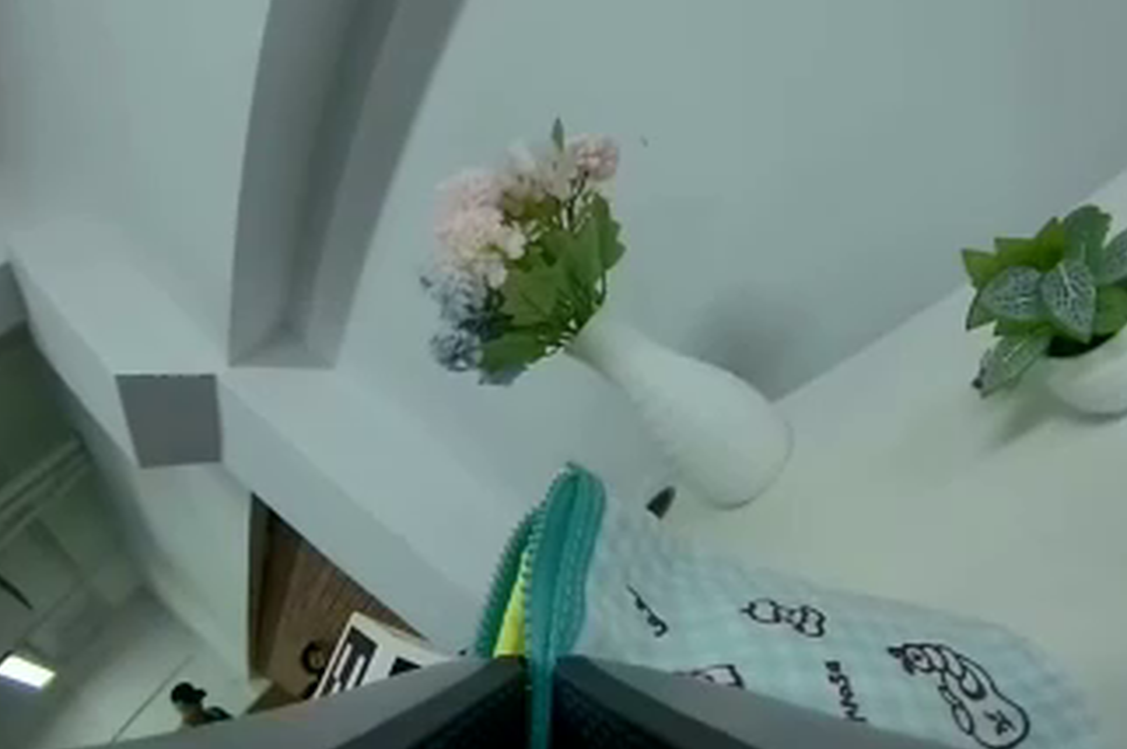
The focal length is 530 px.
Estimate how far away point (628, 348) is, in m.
0.420
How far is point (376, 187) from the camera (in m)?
0.747
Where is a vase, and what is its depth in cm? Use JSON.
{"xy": [719, 432], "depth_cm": 40.5}
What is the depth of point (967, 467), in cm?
23.4
